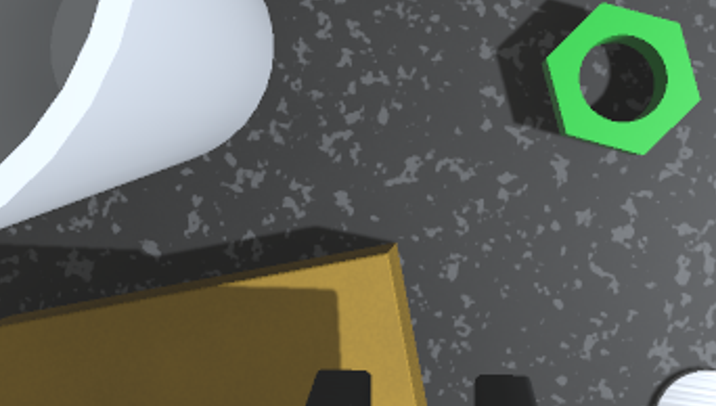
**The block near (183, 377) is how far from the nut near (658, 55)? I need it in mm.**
105 mm or so.

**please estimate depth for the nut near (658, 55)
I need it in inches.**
I'd estimate 7.4 in.

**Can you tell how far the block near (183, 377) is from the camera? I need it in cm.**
Approximately 18.9 cm.

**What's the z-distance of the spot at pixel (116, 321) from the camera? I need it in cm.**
It's about 19.0 cm away.

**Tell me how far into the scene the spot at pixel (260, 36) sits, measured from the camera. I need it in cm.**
Roughly 18.4 cm.

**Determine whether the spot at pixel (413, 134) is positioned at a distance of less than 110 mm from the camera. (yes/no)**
no

